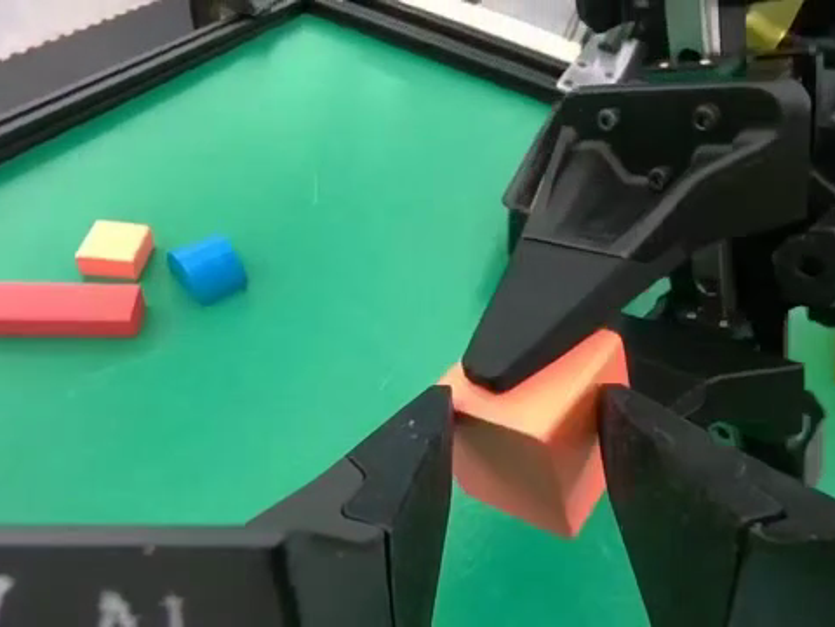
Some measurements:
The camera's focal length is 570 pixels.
* **jaws-to-cube at (527, 464) translation:** 0.0 cm right; 0.5 cm down; 0.9 cm back
* **the red bar at (28, 310) from gripper fingertips:** 28.5 cm
* **gripper lateral delta to the blue block at (207, 267):** 15.8 cm left
* **fingertip plane to the blue block at (207, 267):** 20.5 cm
